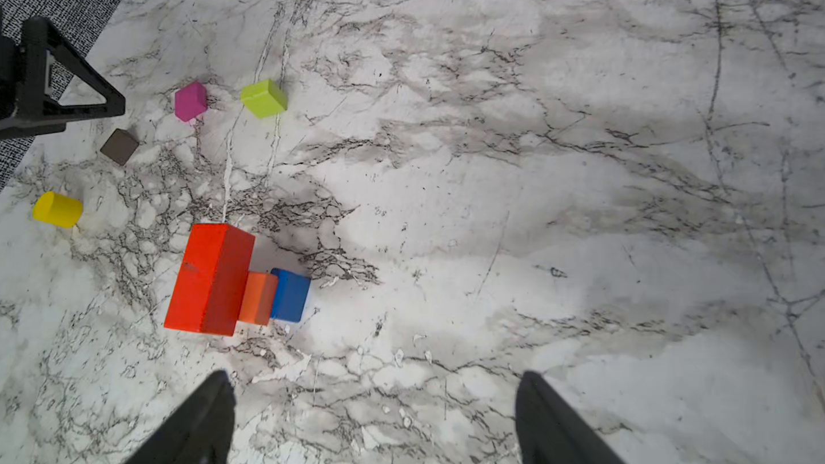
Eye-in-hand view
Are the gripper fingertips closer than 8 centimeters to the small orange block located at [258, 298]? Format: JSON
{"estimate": false}
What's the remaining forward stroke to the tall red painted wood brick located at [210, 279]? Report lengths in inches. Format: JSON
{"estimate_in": 4.5}
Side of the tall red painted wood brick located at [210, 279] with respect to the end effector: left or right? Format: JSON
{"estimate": "left"}
